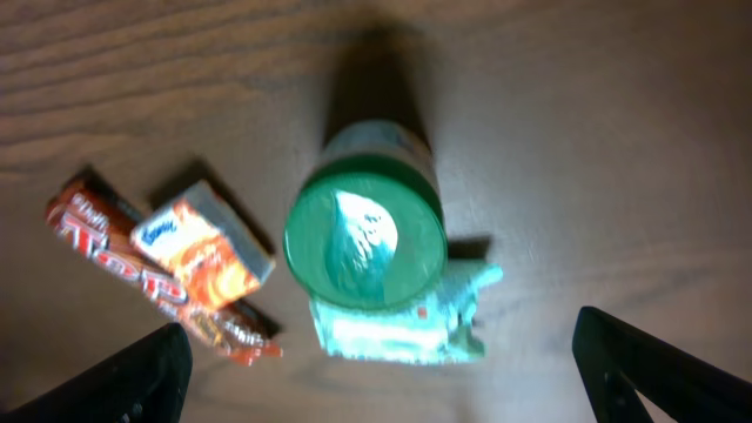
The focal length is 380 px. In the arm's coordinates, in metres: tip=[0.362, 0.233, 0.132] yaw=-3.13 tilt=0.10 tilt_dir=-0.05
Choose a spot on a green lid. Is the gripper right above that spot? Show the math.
Green lid: at (364, 230)
Spot straight below the gripper: (388, 239)
Error right in the picture ≈ -0.009 m
Error up in the picture ≈ 0.003 m
Picture right, in the arm's axes = (cos(yaw), sin(yaw)) = (cos(-3.13), sin(-3.13)) = (-1.000, -0.012)
Picture up, in the arm's axes = (-sin(yaw), cos(yaw)) = (0.012, -1.000)
Move = error right × picture right + error up × picture up = -0.009 × (-1.000, -0.012) + 0.003 × (0.012, -1.000) = (0.009, -0.003) m
New position = tip + move = (0.362, 0.233) + (0.009, -0.003) = (0.371, 0.230) m
Distance to move = √(0.009² + (-0.003)²) = 0.009 m
Lined up (within 0.02 m)? 0.009 < 0.02, so yes
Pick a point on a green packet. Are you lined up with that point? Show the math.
Green packet: at (421, 334)
Spot straight below the gripper: (388, 239)
Error right in the picture ≈ 0.018 m
Error up in the picture ≈ -0.093 m
Picture right, in the arm's axes = (cos(yaw), sin(yaw)) = (cos(-3.13), sin(-3.13)) = (-1.000, -0.012)
Picture up, in the arm's axes = (-sin(yaw), cos(yaw)) = (0.012, -1.000)
Move = error right × picture right + error up × picture up = 0.018 × (-1.000, -0.012) + (-0.093) × (0.012, -1.000) = (-0.019, 0.093) m
New position = tip + move = (0.362, 0.233) + (-0.019, 0.093) = (0.343, 0.326) m
Distance to move = √((-0.019)² + 0.093²) = 0.095 m
Lined up (within 0.02 m)? 0.095 ≥ 0.02, so no
